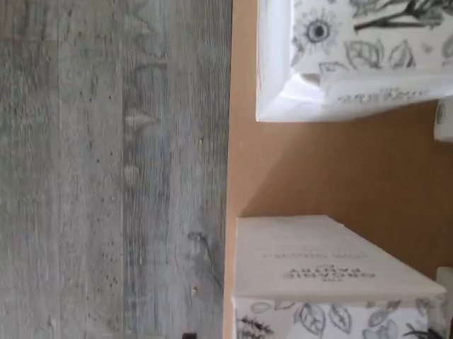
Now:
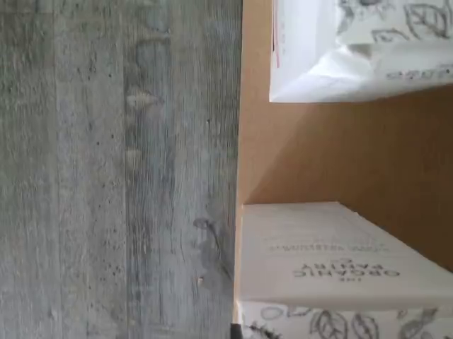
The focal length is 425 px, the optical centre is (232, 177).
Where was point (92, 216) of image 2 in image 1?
[91, 229]
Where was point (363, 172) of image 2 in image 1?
[343, 186]
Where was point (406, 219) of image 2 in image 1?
[384, 230]
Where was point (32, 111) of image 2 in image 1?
[37, 131]
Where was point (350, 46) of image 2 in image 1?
[302, 75]
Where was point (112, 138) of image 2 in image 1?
[111, 156]
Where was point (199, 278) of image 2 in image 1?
[193, 289]
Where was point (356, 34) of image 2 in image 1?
[306, 65]
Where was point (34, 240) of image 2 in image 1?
[35, 252]
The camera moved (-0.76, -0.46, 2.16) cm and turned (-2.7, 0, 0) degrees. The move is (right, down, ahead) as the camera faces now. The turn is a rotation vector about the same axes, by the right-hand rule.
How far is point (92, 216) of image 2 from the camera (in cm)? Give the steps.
In image 1: (91, 229)
Lens distortion: small
Corrected for the turn = (91, 229) rotated by (2.7, 0, 0) degrees = (92, 209)
Shift in y = 209 - 216 = -7 px, too small to triangulate
Estimated depth ≈ 35.9 cm
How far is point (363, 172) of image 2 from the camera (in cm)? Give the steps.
In image 1: (343, 186)
Lens distortion: small
Corrected for the turn = (343, 186) rotated by (2.7, 0, 0) degrees = (343, 166)
Shift in x = 343 - 363 = -20 px
Pixels from centre = 343 - 232 = 111 px
Depth = (focal length × move right - pixels from centre × move ahead) / shift = (425 × (-0.76) - 111 × 2.16) / (-20) = (-323 - 239.76) / (-20) = -562.76 / (-20) = 28.1 cm
